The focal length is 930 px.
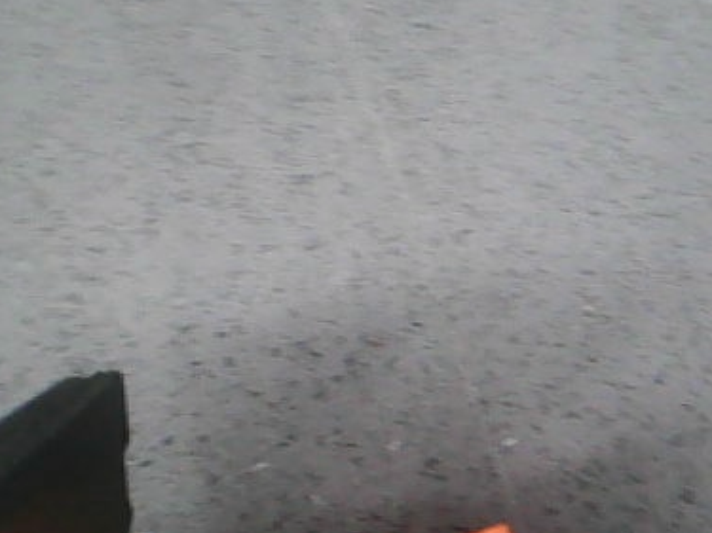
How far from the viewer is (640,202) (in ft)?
0.986

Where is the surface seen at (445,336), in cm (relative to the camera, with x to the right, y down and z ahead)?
(2.6, 2.0, 27.0)

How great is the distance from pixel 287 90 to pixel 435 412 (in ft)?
0.381

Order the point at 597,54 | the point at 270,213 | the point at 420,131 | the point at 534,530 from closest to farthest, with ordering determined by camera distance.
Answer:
1. the point at 534,530
2. the point at 270,213
3. the point at 420,131
4. the point at 597,54

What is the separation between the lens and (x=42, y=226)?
27.2cm

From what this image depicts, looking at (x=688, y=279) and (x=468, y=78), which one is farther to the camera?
(x=468, y=78)

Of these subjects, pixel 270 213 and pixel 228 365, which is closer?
pixel 228 365

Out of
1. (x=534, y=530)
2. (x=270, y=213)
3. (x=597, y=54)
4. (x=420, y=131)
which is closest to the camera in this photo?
(x=534, y=530)

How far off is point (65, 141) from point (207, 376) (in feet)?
0.281

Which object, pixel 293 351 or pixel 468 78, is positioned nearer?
pixel 293 351

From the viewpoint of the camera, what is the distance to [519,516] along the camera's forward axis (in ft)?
0.817

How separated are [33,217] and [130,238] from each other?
2.7cm

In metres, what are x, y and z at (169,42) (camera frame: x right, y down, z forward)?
(-0.060, -0.073, 0.306)

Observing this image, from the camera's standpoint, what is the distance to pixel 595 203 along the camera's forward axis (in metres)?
0.298

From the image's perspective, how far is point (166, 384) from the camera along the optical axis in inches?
10.05

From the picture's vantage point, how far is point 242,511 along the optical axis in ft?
0.794

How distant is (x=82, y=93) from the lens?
29.3cm

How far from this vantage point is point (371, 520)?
0.802 feet

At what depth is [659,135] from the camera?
0.314m

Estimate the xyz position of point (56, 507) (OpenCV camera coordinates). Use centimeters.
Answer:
(-2.7, 2.2, 9.1)

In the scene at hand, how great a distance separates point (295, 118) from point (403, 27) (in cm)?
5.6

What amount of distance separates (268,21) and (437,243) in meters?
0.098

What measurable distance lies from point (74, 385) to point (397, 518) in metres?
0.157
